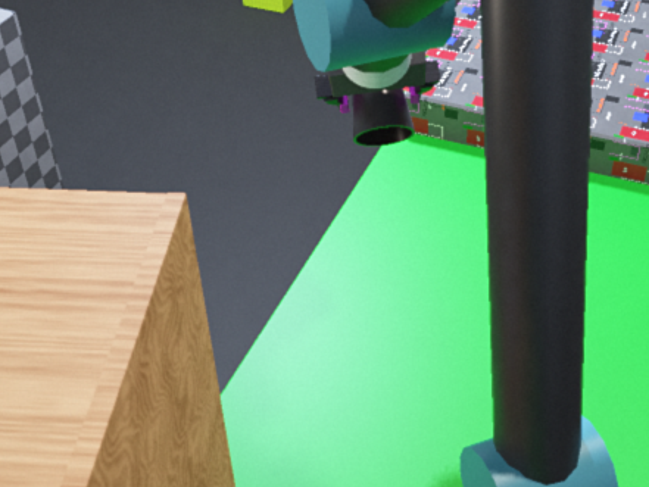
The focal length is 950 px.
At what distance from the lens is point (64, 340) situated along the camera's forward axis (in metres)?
0.404

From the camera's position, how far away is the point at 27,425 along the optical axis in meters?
0.371

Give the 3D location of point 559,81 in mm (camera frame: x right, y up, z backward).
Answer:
(163, 112, -645)

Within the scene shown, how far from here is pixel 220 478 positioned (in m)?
0.588

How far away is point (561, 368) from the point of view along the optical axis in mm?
770

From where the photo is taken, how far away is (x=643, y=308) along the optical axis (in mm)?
1206

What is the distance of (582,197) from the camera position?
0.704m

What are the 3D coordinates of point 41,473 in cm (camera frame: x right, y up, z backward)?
(-10.3, -8.4, -35.5)

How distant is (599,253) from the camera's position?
4.216ft

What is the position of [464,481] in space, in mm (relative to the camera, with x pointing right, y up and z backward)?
(135, -229, -911)

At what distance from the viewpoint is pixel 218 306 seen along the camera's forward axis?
213.6 cm

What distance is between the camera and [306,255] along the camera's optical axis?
7.387ft
